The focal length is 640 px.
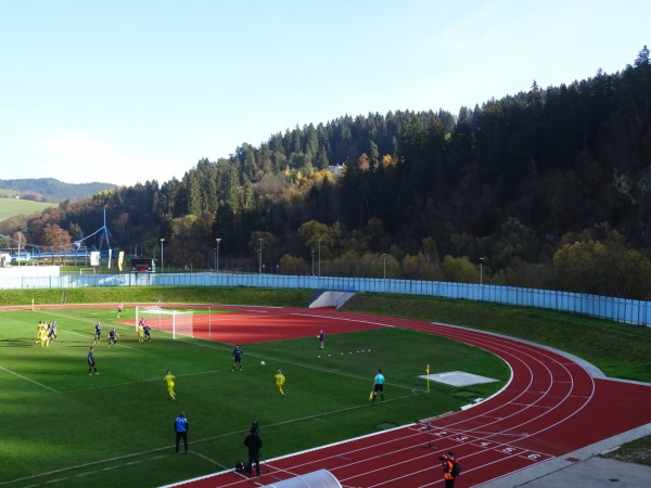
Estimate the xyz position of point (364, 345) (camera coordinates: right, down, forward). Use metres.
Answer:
(2.86, 7.53, 47.72)

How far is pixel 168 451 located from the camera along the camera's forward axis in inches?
894

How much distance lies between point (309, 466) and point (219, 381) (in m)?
13.9

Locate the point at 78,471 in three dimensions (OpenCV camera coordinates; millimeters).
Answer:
(-7930, 7302, 20641)

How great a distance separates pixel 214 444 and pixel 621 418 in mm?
17187

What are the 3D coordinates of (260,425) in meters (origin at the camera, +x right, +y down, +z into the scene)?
(-2.63, 7.39, 26.14)

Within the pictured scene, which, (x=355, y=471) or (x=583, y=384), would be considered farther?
(x=583, y=384)

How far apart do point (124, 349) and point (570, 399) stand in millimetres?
28365

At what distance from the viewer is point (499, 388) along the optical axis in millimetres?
33000

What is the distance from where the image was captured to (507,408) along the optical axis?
29.0 metres

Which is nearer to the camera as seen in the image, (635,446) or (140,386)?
(635,446)

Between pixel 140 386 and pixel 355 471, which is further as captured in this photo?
pixel 140 386

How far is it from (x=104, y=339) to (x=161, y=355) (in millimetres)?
8354

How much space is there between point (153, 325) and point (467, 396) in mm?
32076

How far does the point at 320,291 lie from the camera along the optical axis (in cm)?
7969

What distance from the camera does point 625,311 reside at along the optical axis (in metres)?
49.7

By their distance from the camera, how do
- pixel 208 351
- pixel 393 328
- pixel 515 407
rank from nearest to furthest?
pixel 515 407
pixel 208 351
pixel 393 328

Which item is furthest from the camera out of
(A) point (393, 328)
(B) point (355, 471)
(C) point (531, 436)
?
(A) point (393, 328)

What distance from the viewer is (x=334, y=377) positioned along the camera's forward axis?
35.4 metres

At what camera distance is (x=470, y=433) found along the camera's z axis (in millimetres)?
25203

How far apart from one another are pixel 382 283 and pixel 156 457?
5760 cm

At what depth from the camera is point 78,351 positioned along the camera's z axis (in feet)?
140

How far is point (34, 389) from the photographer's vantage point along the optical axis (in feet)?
104
